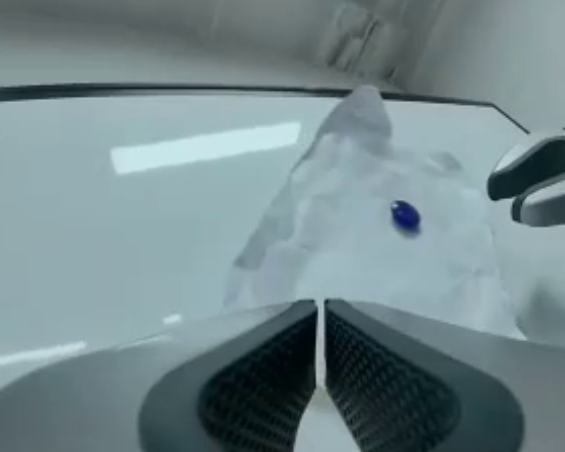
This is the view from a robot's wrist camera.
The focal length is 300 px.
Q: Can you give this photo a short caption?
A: Gripper above a crumpled white sheet
Q: Under 8.2 centimetres from the camera, the spot at column 126, row 195? Answer in JSON.
A: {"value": false}
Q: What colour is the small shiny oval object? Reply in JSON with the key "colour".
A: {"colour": "blue"}
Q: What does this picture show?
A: A gripper with dark, textured inner pads points towards a small blue oval object lying on a crumpled white sheet on a glossy, pale surface, with part of another gripper at the right edge.
Q: Compute the depth of the sheet at column 351, row 203 in camera coordinates. [centimeters] Answer in JSON.
A: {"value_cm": 23.4}
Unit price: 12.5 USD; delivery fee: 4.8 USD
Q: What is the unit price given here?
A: The unit price is 12.5 USD.
